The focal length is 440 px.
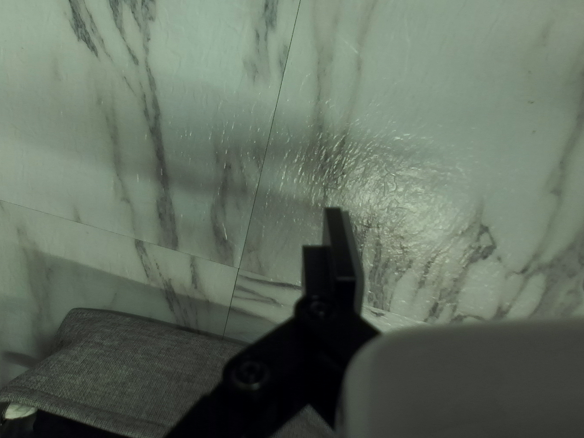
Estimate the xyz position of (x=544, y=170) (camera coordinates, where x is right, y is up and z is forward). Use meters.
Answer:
(0.175, 0.033, 0.306)

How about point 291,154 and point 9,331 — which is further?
point 9,331

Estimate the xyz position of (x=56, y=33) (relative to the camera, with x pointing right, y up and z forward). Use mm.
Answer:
(-166, 131, 308)

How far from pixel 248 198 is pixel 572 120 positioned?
0.754 feet

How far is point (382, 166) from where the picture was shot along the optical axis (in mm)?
320

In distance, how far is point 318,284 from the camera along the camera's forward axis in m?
0.114

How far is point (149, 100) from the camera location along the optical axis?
0.321 metres

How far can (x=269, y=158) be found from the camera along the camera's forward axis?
329mm

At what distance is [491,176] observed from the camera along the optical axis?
0.312 meters

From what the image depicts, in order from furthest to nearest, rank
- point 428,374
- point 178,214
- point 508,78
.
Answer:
point 178,214 > point 508,78 > point 428,374

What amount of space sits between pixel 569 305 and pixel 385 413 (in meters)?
0.355

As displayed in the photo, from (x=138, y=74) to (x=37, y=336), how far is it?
12.00 inches

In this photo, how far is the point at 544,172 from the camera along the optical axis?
0.307 m

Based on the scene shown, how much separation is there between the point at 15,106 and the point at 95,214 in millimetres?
101

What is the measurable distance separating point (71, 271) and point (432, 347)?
403 millimetres

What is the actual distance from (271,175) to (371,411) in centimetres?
27.9

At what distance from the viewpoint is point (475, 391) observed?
0.065 m

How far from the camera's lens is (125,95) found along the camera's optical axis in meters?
0.322

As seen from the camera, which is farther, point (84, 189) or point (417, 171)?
point (84, 189)

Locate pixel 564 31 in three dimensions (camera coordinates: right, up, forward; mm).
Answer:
(165, 114, 269)

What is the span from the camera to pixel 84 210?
1.219 ft

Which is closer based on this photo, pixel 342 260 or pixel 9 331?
pixel 342 260

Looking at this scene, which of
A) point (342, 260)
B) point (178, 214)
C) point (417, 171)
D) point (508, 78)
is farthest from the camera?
point (178, 214)
